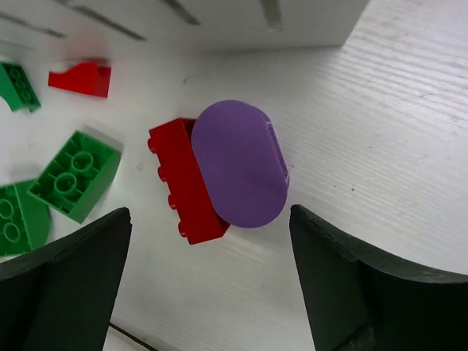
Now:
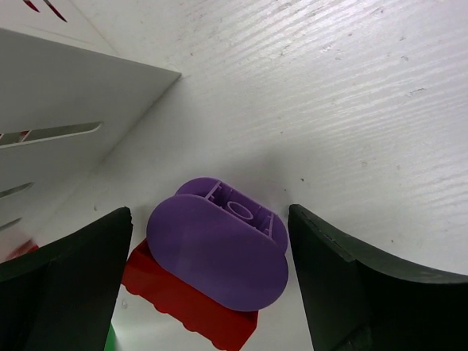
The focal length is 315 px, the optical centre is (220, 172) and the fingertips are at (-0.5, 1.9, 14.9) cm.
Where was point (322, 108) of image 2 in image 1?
[412, 155]
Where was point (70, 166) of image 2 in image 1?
[218, 36]
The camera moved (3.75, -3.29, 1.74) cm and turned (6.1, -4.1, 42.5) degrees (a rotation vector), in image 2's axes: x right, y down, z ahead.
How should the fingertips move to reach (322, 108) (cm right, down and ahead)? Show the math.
Same point in image 1: (412, 155)
Lens distortion: small
Corrected for the turn = (412, 155) rotated by (-6.1, 4.1, -42.5) degrees = (385, 50)
Disparity in x = 385 − 322 = 63 px
Pixels from centre = 385 − 220 = 165 px
Depth = (focal length × move right − pixels from centre × move ahead) ÷ disparity = (315 × 3.75 − 165 × 1.74) ÷ 63 = (1181.25 − 287.1) ÷ 63 = 894.15 ÷ 63 = 14.2 cm
Right of the camera = (x − centre x) × depth ÷ focal length = (322 − 220) × 14.2 ÷ 315 = 4.6 cm
Down from the camera = (y − centre y) × depth ÷ focal length = (108 − 172) × 14.2 ÷ 315 = -2.9 cm
From the fingertips = (right, down, depth) − fingertips = (4.6, -2.9, 14.2) − (-0.5, 1.9, 14.9) = (5.1, -4.8, -0.7) cm
Between the fingers? no
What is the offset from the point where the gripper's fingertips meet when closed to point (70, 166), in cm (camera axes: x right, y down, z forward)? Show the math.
Same point in image 1: (218, 36)
Lens distortion: small
Corrected for the turn = (218, 36) rotated by (-6.1, 4.1, -42.5) degrees = (162, 100)
Disparity in x = 162 − 70 = 92 px
Pixels from centre = 162 − 220 = -58 px
Depth = (focal length × move right − pixels from centre × move ahead) ÷ disparity = (315 × 3.75 − (-58) × 1.74) ÷ 92 = (1181.25 − (-100.92)) ÷ 92 = 1282.17 ÷ 92 = 13.9 cm
Right of the camera = (x − centre x) × depth ÷ focal length = (70 − 220) × 13.9 ÷ 315 = -6.6 cm
Down from the camera = (y − centre y) × depth ÷ focal length = (166 − 172) × 13.9 ÷ 315 = -0.3 cm
From the fingertips = (right, down, depth) − fingertips = (-6.6, -0.3, 13.9) − (-0.5, 1.9, 14.9) = (-6.1, -2.2, -1.0) cm
Between the fingers? no
